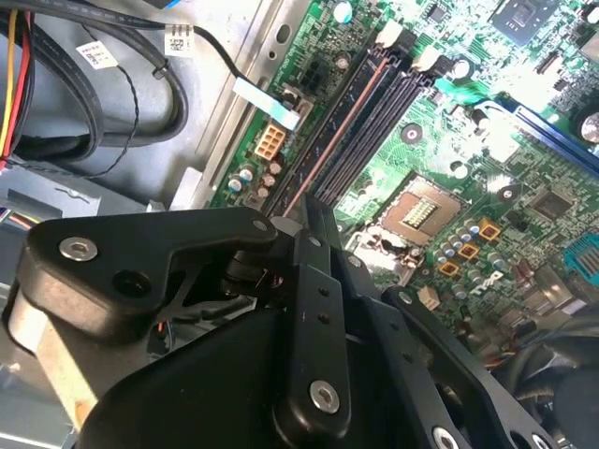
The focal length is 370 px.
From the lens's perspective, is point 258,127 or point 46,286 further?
point 258,127

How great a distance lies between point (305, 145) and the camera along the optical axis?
203 mm

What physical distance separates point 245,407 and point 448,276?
23.3 centimetres

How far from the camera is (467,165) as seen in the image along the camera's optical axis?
214 millimetres

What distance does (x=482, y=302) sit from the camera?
28.0 cm

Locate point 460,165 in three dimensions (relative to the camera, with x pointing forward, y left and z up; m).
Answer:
(0.214, -0.094, 0.034)

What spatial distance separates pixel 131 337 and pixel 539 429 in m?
0.090

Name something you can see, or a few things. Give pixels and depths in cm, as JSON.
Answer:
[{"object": "dark linkage bars", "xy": [141, 262], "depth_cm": 7.4}]

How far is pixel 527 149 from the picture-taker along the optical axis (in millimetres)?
207

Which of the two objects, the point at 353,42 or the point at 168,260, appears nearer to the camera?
the point at 168,260

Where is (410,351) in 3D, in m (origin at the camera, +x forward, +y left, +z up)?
(0.084, -0.025, -0.029)

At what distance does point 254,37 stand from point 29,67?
101mm

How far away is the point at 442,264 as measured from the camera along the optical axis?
24.9 cm

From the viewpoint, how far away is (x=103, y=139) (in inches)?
8.14

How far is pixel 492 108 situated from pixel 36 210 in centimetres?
23.6

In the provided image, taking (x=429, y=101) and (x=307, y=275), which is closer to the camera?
(x=307, y=275)

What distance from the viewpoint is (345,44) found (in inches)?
7.02

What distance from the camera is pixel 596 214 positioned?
231mm
